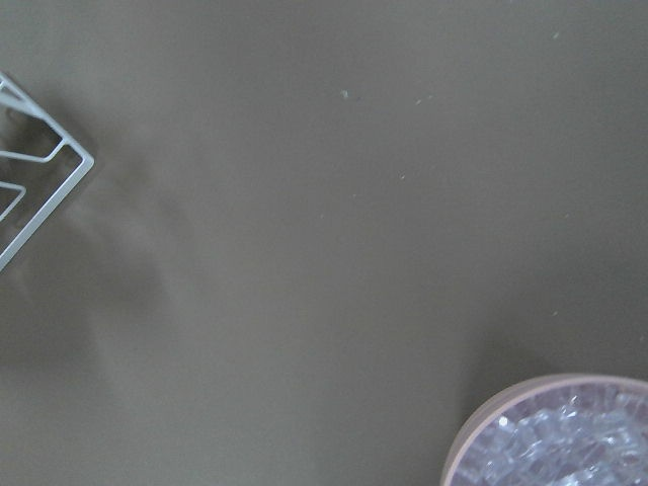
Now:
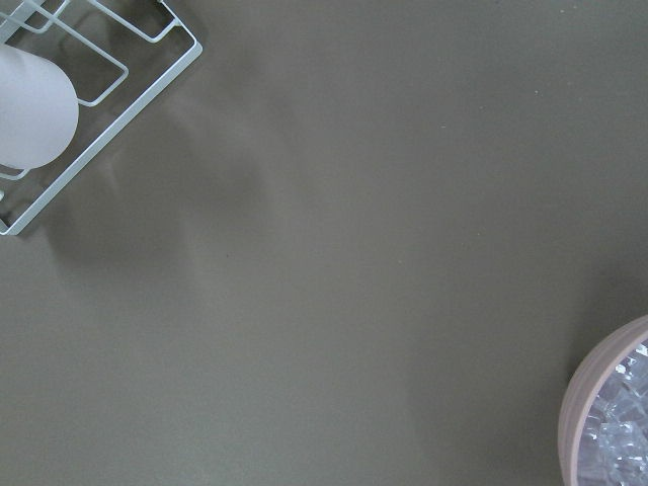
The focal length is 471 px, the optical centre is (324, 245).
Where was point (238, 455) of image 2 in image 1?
out of view
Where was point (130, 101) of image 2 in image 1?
[32, 214]
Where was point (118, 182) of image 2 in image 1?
[28, 290]
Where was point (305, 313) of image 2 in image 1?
[210, 399]
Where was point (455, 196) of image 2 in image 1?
[337, 279]
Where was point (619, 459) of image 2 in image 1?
out of view
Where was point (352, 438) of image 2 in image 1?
out of view
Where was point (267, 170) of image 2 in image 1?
[163, 268]
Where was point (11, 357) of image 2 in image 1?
out of view
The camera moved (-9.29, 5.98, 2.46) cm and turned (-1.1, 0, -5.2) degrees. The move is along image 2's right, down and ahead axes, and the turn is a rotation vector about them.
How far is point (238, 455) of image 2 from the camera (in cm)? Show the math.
Same point in image 1: out of view, so can't triangulate
Estimated depth ≈ 38.5 cm
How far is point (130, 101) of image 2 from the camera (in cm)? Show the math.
Same point in image 1: (32, 214)
Lens distortion: small
Without the rotation = (32, 214) rotated by (1.1, 0, 5.2) degrees = (36, 179)
Shift in x = 36 − 130 = -94 px
Pixels from centre = 36 − 324 = -288 px
Depth = (focal length × move right − pixels from centre × move ahead) / shift = (471 × (-9.29) − (-288) × 2.46) / (-94) = (-4375.59 − (-708.48)) / (-94) = -3667.11 / (-94) = 39.0 cm
